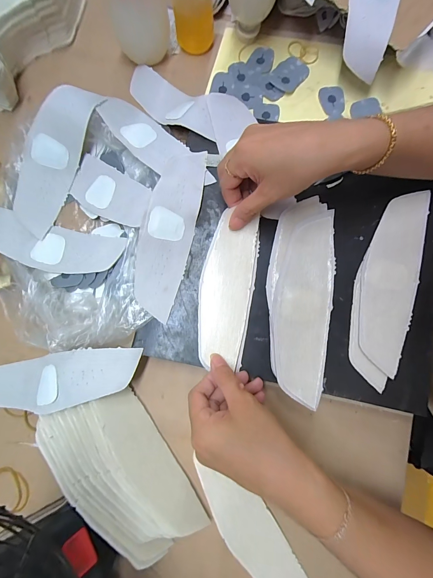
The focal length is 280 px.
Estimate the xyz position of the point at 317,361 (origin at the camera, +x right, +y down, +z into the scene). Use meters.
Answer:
(0.100, 0.073, 0.279)

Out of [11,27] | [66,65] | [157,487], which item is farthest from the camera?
[66,65]

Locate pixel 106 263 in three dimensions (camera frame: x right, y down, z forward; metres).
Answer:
(-0.125, -0.029, 0.319)

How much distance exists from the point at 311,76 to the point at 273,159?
0.229 metres

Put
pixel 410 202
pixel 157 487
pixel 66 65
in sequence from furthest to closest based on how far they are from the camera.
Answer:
1. pixel 66 65
2. pixel 410 202
3. pixel 157 487

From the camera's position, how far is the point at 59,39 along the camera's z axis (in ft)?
1.264

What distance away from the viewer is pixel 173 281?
304mm

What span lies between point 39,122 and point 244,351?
34.4cm

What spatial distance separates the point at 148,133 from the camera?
1.088 ft

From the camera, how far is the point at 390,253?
0.994ft

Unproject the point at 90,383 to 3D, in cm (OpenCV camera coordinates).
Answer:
(-12.6, 9.4, 28.0)

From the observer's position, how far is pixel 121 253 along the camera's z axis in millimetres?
315

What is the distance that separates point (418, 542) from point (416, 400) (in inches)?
4.51

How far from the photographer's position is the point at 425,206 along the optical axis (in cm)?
30.8

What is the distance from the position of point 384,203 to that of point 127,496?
39.7cm

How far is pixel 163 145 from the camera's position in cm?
32.9

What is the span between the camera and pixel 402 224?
308mm

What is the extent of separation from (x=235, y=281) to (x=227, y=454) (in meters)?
0.160

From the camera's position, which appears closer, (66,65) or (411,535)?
(411,535)

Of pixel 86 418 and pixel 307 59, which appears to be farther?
pixel 307 59

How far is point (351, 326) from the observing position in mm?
293

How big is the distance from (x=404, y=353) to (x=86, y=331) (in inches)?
13.00

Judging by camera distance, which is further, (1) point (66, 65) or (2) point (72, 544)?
(1) point (66, 65)
